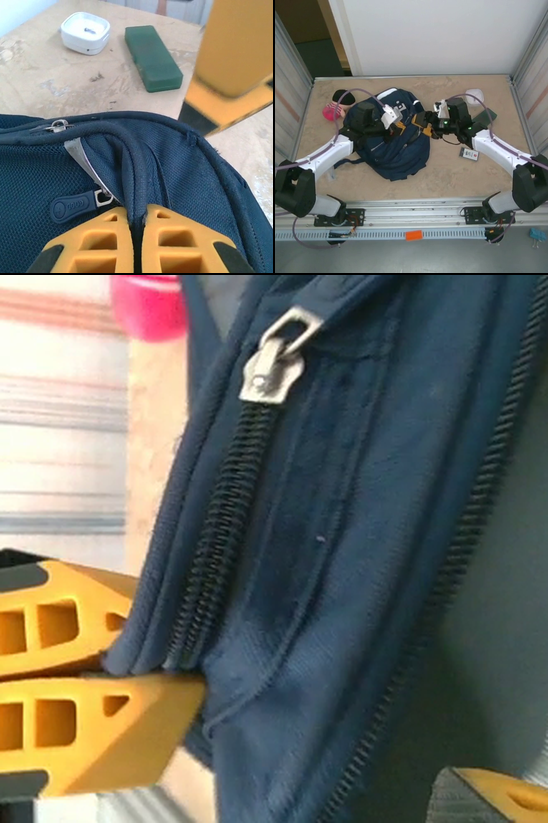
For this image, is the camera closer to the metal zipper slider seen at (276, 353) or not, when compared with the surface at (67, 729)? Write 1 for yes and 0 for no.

1

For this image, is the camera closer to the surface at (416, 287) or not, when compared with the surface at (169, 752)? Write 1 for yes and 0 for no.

1

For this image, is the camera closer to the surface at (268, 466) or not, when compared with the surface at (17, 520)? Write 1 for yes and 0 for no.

1

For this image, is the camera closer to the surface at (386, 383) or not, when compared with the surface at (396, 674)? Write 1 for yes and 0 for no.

0

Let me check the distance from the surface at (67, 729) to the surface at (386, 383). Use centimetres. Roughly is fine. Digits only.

10

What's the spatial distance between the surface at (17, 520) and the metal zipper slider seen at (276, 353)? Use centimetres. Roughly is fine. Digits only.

63

